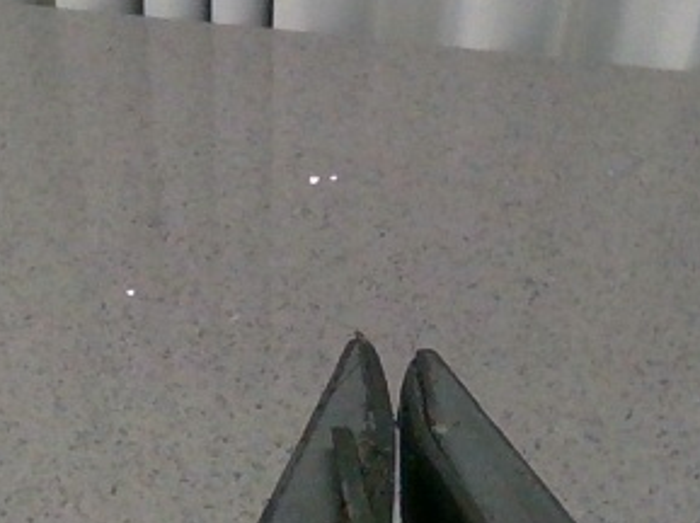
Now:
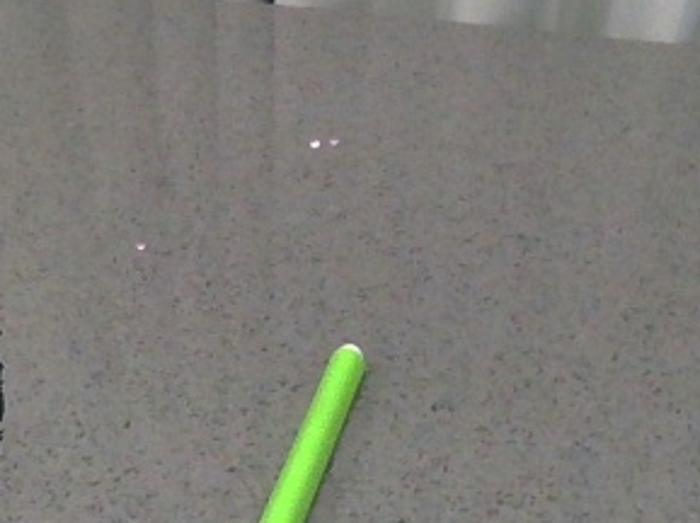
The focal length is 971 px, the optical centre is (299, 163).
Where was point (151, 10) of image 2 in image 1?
[145, 35]
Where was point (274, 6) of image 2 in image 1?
[273, 30]
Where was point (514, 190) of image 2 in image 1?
[522, 229]
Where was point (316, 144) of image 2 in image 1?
[314, 179]
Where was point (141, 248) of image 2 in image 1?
[131, 293]
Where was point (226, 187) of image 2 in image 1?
[221, 226]
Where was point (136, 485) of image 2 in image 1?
out of view
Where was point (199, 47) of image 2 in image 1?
[195, 73]
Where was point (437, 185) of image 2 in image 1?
[441, 224]
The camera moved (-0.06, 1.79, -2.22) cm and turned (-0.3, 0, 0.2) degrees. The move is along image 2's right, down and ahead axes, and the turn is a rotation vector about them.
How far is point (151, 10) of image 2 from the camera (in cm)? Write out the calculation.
Same point in image 1: (145, 35)
Lens distortion: small
With the camera's turn undone = (145, 35) rotated by (0.3, 0, -0.2) degrees = (144, 30)
Parallax in y = 30 − 10 = 20 px
Pixels from centre = 30 − 163 = -133 px
Depth = (focal length × move down − pixels from centre × move ahead) ÷ parallax = (971 × 1.79 − (-133) × (-2.22)) ÷ 20 = (1738.09 − 295.26) ÷ 20 = 1442.83 ÷ 20 = 72.1 cm
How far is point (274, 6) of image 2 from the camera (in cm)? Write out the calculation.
Same point in image 1: (273, 30)
Lens distortion: small
With the camera's turn undone = (273, 30) rotated by (0.3, 0, -0.2) degrees = (273, 25)
Parallax in y = 25 − 6 = 19 px
Pixels from centre = 25 − 163 = -138 px
Depth = (focal length × move down − pixels from centre × move ahead) ÷ parallax = (971 × 1.79 − (-138) × (-2.22)) ÷ 19 = (1738.09 − 306.36) ÷ 19 = 1431.73 ÷ 19 = 75.4 cm
